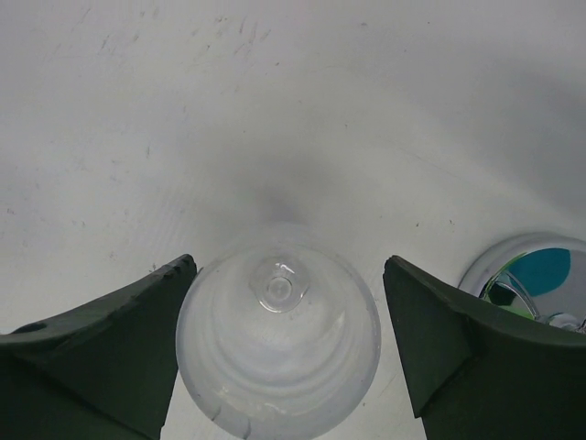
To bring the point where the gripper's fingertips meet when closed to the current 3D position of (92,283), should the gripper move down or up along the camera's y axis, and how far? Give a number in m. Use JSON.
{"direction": "down", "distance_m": 0.030}

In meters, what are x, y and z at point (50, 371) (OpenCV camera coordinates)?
(-0.042, 0.026, 0.061)

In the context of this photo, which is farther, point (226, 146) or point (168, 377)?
point (226, 146)

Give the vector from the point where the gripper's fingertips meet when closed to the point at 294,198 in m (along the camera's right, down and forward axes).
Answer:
(0.001, -0.036, 0.131)

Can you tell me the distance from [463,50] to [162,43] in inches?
9.68

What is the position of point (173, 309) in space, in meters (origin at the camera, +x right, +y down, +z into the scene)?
(-0.041, 0.029, 0.120)

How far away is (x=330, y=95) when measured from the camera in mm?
285

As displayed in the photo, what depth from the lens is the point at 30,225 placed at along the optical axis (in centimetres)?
27.5

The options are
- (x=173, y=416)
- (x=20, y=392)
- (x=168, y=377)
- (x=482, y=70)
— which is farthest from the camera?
(x=482, y=70)

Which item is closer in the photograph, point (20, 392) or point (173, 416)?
point (20, 392)

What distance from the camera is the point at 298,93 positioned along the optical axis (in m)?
0.285

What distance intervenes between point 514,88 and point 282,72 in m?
0.190

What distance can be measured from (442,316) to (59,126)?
310mm

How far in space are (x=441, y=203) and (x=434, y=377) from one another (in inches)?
8.18

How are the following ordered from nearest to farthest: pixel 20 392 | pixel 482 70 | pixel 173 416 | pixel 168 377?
pixel 20 392 < pixel 168 377 < pixel 173 416 < pixel 482 70

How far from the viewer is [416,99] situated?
287mm

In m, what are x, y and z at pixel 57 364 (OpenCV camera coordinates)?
(-0.042, 0.025, 0.062)

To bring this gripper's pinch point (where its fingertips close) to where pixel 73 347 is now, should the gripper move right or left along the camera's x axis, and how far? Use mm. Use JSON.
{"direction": "left", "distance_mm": 40}

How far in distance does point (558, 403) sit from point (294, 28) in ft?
0.985

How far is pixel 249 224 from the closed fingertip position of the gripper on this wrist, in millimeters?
134

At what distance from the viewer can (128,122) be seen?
0.281 m

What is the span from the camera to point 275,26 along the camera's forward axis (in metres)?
0.288

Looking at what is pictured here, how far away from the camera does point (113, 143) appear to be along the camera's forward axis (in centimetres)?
28.0

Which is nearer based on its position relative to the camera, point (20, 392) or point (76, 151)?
point (20, 392)

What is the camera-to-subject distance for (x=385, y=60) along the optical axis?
0.945 ft

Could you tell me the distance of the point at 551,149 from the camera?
28.6 cm

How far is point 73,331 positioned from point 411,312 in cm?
9.6
